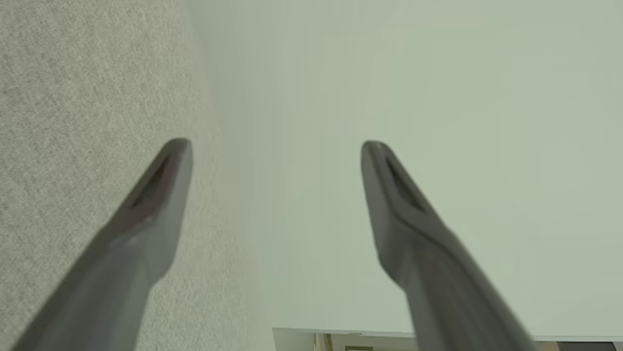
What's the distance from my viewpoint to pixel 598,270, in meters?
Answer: 0.989 m
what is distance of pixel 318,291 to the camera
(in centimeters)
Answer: 108.9 cm
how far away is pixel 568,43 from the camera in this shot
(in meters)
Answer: 0.658 m
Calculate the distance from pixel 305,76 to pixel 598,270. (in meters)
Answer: 0.773 m
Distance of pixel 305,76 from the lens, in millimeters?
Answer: 710 mm
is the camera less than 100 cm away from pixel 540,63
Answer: yes
